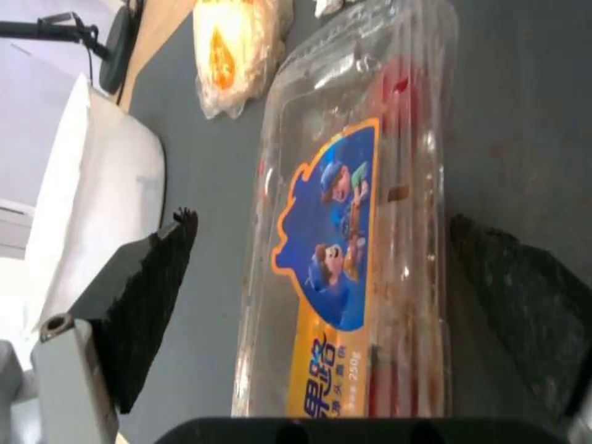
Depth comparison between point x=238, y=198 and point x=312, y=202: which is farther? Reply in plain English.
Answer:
Probably point x=238, y=198.
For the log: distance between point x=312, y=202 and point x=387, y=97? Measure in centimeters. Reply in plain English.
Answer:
roughly 4.7 cm
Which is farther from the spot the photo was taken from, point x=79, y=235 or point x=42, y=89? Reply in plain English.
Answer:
Point x=42, y=89 is further.
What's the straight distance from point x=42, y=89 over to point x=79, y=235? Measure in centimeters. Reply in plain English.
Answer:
Roughly 92.6 cm in a straight line.
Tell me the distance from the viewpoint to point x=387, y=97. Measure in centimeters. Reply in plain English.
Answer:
Looks like 12.9 cm.
